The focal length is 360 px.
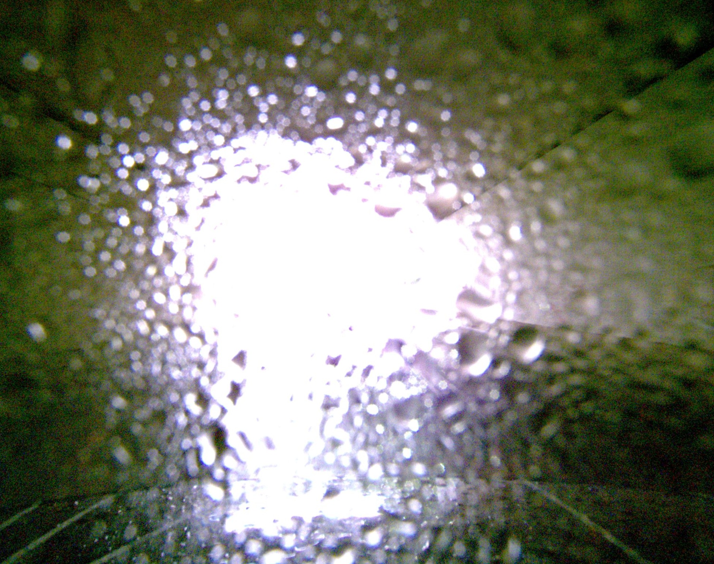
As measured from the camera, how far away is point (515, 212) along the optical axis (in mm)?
15600

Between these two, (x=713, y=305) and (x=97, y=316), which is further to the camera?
(x=97, y=316)

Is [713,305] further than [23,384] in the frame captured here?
Yes

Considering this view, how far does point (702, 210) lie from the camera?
7805 millimetres

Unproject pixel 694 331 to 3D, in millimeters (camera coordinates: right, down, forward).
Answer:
(7028, 1055, 7898)

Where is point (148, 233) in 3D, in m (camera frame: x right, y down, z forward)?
(-7.23, -1.63, 12.00)

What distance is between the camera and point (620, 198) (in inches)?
391

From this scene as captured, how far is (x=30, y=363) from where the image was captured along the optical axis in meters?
7.12

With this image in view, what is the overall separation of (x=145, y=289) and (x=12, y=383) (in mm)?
6224

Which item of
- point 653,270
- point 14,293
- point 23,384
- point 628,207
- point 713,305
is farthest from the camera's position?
point 628,207

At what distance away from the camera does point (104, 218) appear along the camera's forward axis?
9.72 metres

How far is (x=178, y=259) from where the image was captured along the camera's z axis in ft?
47.0

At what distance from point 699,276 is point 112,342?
565 inches

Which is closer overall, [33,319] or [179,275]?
[33,319]

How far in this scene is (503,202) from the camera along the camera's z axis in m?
16.8

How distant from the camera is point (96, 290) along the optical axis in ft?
30.4

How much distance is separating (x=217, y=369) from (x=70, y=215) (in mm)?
5555

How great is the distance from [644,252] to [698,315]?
197cm

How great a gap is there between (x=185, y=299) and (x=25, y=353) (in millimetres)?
7901

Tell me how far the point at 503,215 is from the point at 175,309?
14656 mm

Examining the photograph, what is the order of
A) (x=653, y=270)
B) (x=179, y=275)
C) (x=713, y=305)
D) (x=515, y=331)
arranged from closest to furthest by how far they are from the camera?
(x=713, y=305)
(x=653, y=270)
(x=515, y=331)
(x=179, y=275)

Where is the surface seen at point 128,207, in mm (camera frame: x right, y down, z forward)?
(-7162, -2304, 10852)

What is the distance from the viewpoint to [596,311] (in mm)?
10786
